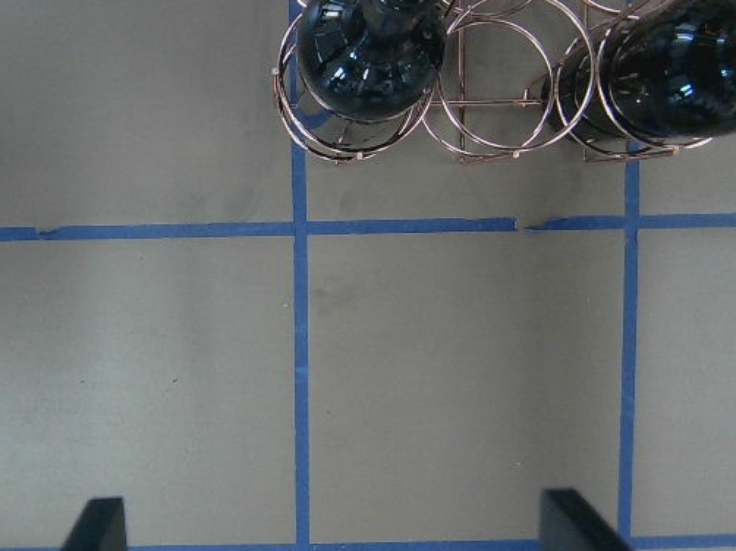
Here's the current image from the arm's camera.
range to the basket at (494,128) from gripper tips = 15 inches
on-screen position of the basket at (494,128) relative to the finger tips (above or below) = above
